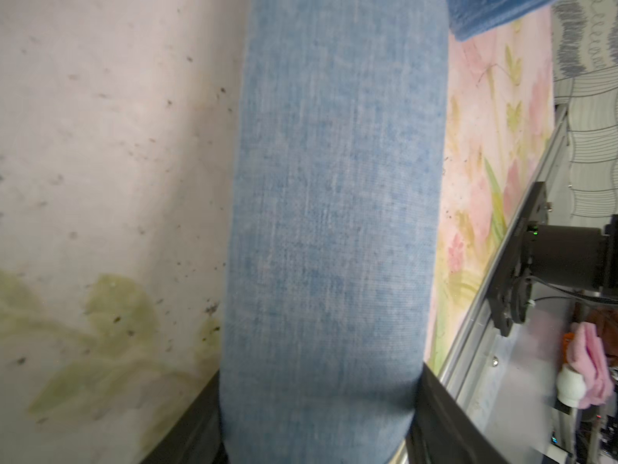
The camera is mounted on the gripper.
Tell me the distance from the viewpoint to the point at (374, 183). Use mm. about 62 mm
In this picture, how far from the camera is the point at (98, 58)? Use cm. about 6.7 cm
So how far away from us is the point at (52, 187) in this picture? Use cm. about 6.5 cm
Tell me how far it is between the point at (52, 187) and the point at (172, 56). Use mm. about 45 mm
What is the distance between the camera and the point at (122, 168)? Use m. about 0.073 m
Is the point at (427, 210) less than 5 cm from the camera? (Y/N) N
